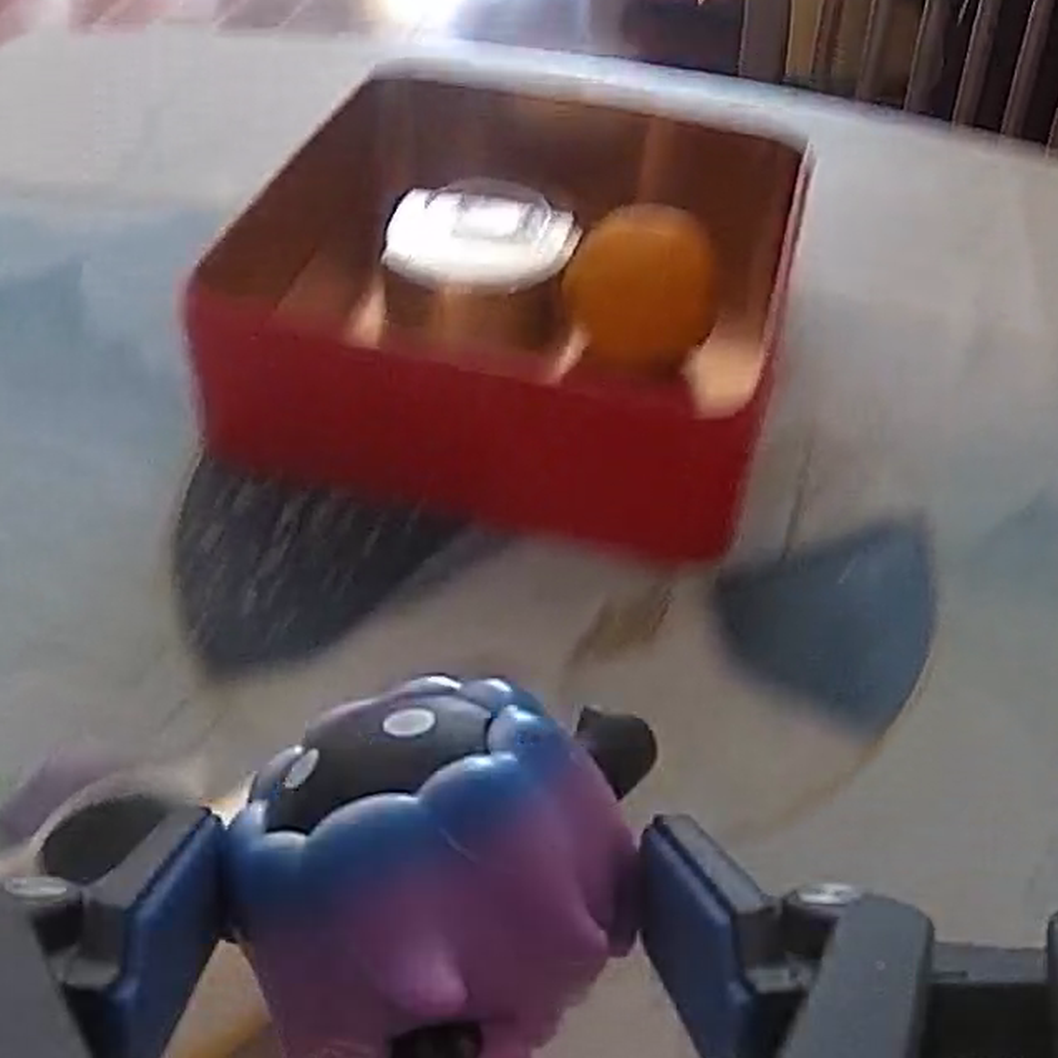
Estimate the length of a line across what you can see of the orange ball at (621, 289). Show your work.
Actual span ≈ 5.3 cm
Edges: (562, 289), (720, 289)
Span in pixels = 720 - 562 = 158 px
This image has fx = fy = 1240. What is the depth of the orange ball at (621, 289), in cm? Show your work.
Depth = focal length × actual span / span in pixels = 1240 × 5.3 / 158 = 41.6 cm
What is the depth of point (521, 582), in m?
0.375
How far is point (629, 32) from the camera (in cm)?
245.6
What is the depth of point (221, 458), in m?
0.408
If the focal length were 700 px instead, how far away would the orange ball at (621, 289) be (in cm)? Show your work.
Depth = focal length × actual span / span in pixels = 700 × 5.3 / 158 = 23.5 cm
